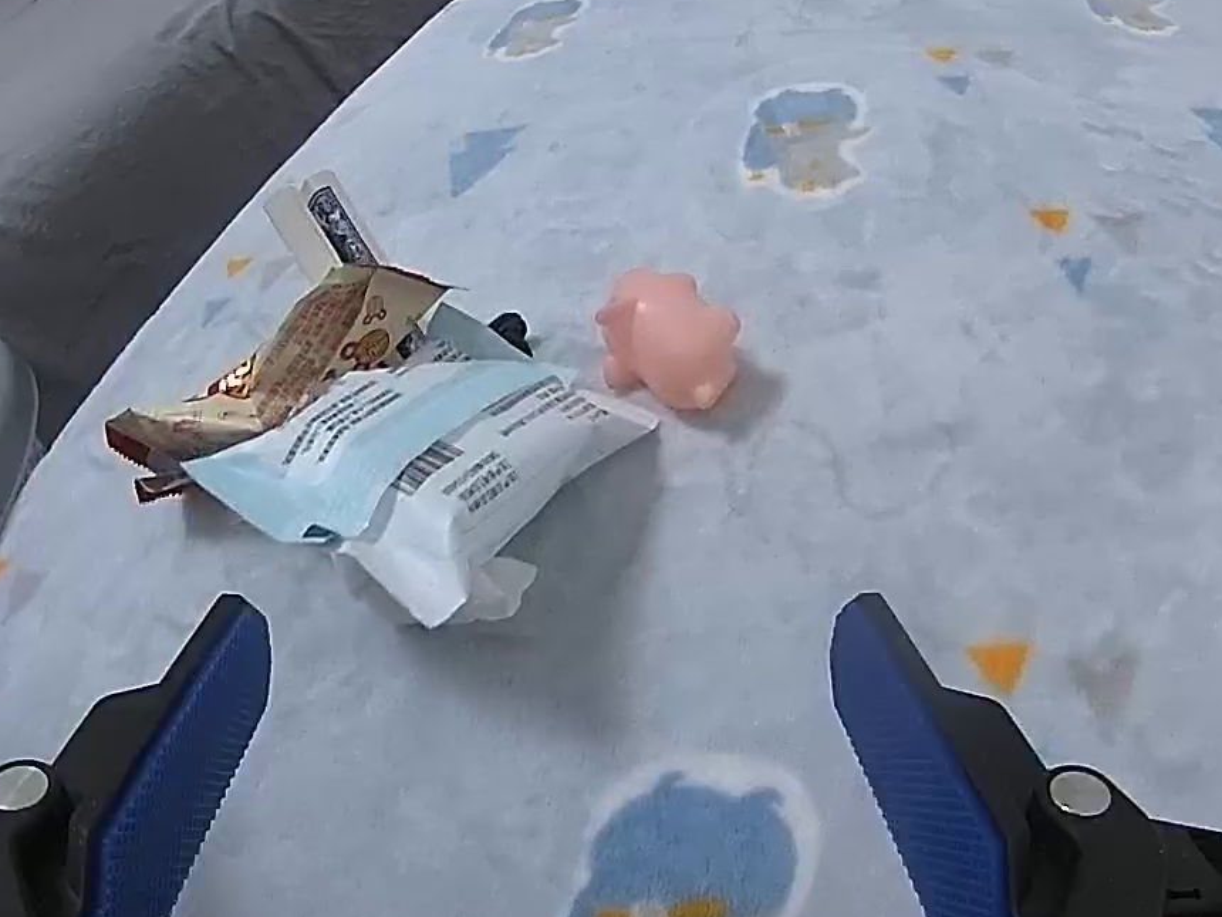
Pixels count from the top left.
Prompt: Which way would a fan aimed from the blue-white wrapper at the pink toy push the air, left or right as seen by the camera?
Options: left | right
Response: right

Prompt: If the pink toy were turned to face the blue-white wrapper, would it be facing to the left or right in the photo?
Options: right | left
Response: left

